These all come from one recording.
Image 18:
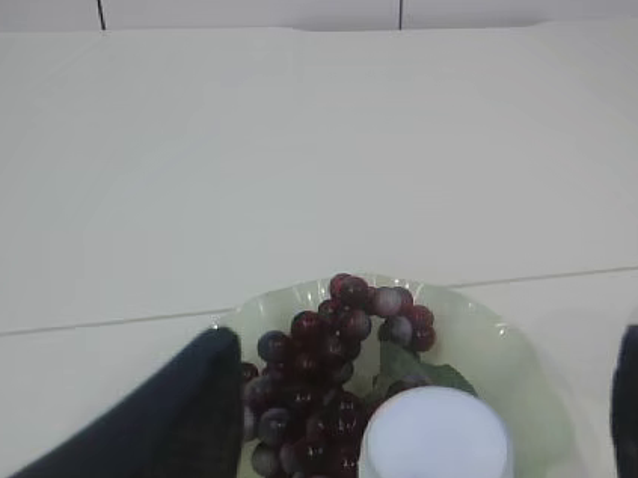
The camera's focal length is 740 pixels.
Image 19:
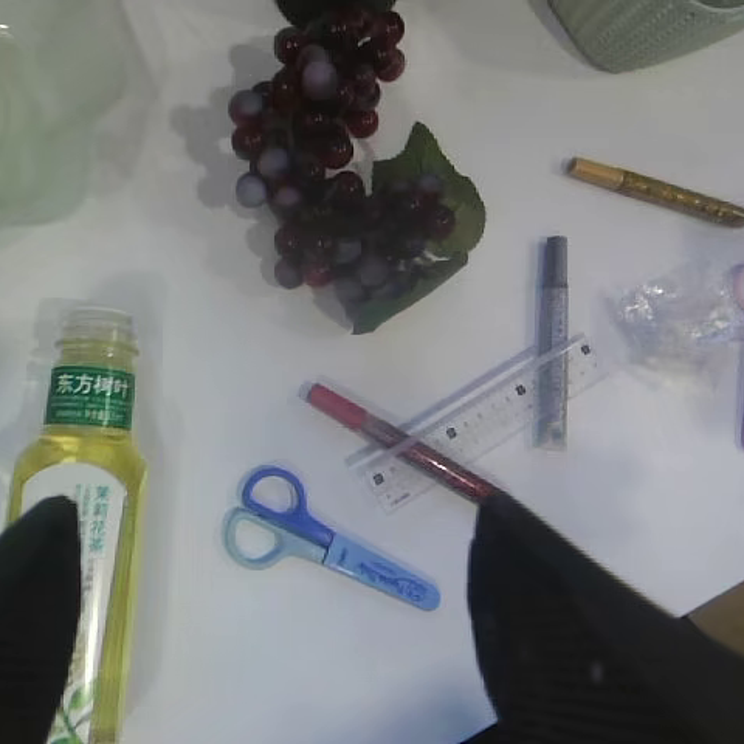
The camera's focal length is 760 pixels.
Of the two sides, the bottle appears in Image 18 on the right.
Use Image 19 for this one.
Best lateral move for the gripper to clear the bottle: right.
